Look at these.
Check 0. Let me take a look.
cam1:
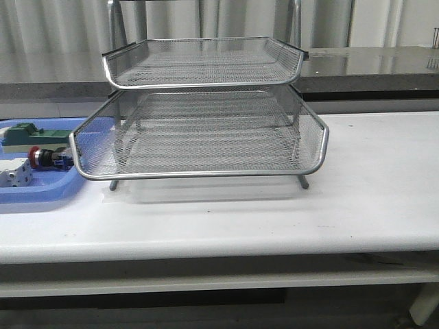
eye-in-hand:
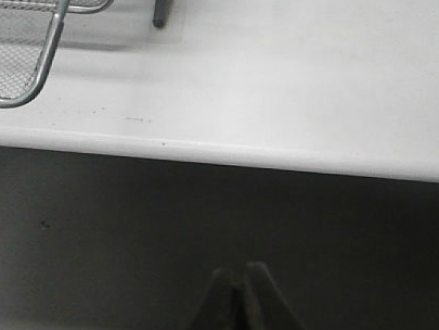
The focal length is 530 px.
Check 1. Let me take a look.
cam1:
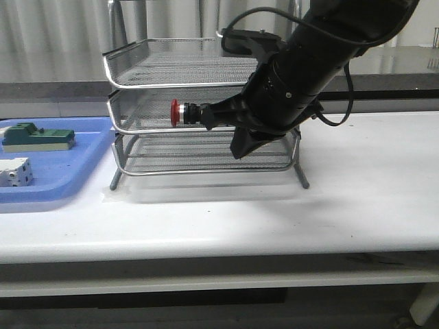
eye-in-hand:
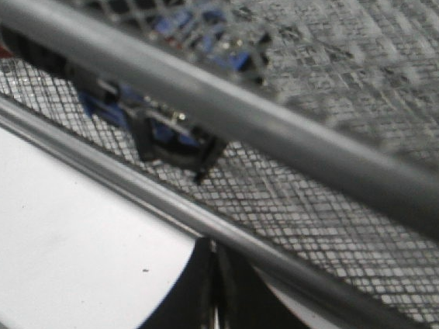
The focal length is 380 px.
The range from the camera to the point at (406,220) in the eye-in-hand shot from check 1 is 3.6 inches.
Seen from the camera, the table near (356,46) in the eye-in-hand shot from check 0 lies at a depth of 17.2 inches.
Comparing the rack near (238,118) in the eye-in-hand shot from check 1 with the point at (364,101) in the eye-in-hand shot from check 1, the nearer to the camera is the rack near (238,118) in the eye-in-hand shot from check 1.
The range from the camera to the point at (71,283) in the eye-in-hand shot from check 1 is 7.9 inches.
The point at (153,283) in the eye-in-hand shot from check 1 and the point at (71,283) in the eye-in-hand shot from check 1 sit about 1.7 inches from each other.
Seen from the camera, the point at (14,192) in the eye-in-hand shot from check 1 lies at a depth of 8.6 inches.
